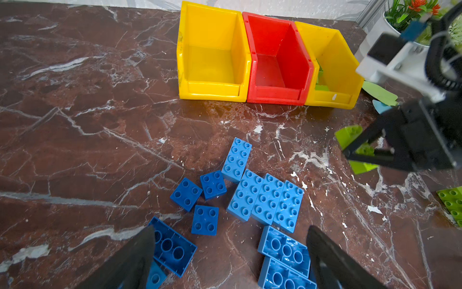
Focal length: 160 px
Q1. Scrolling through this picture from its lower end, which of the blue brick @ (239, 151) or the light blue lego @ (239, 208) do you come across first?
A1. the light blue lego

Q2. Would the light blue lego @ (239, 208) have a smaller row number than the blue brick @ (239, 151) in an image array where row 0 is the top?
A2. no

